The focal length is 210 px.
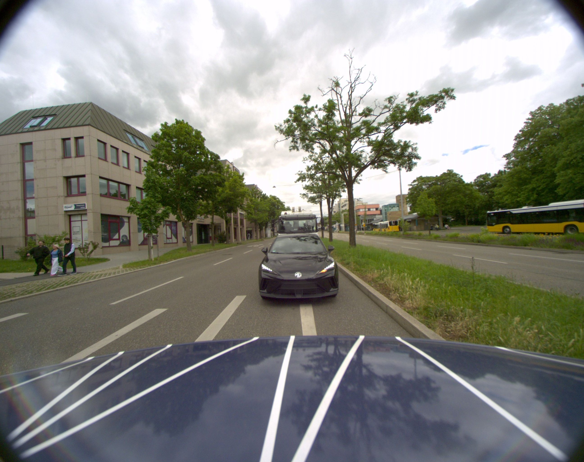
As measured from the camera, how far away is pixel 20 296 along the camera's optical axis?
6.40 metres

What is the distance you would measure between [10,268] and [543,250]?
32.4 meters

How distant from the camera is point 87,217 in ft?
58.2

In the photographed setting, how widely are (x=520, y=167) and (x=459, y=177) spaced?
15.5 metres

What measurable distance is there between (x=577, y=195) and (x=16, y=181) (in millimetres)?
52473

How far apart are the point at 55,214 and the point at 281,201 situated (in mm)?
59761

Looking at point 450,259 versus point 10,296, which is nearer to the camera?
point 10,296

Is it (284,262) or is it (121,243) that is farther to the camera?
(121,243)

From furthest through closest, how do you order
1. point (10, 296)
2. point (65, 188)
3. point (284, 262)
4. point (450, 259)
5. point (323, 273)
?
point (65, 188), point (450, 259), point (10, 296), point (284, 262), point (323, 273)

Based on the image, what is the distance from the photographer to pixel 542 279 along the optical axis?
6.18m

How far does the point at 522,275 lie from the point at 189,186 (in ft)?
67.2

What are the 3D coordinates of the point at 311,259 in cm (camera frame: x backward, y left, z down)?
(-510, -44, 66)

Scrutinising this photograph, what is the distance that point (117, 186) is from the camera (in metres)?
19.9

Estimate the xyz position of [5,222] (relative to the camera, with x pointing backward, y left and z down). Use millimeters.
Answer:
(-18098, 25433, -993)

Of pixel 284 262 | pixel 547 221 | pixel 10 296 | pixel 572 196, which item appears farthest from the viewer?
pixel 572 196

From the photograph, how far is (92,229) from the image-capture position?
56.6ft

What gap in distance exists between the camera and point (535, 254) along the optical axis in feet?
36.9

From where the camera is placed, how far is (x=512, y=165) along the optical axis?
1034 inches

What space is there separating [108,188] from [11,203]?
6.69 m

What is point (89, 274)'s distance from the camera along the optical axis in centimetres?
1070

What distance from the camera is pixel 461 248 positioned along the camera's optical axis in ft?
50.7

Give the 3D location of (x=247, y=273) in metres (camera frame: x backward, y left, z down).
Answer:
(-8.76, 1.96, 1.71)

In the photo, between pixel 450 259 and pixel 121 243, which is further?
pixel 121 243
